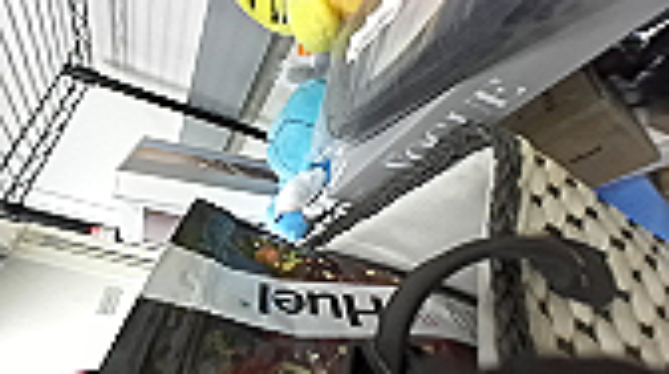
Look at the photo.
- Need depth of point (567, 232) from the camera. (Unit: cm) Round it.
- Measured from the camera, point (567, 232) is 16 centimeters away.
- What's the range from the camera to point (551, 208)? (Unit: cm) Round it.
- The range from the camera to point (551, 208) is 16 centimeters.
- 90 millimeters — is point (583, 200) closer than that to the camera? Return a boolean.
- false
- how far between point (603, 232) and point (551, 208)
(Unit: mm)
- The direct distance between point (603, 232) and point (551, 208) works out to 33 millimeters.
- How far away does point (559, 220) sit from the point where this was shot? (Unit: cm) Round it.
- The distance from the camera to point (559, 220) is 16 centimeters.
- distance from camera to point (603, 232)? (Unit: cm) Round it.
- Point (603, 232) appears at a camera distance of 17 centimeters.
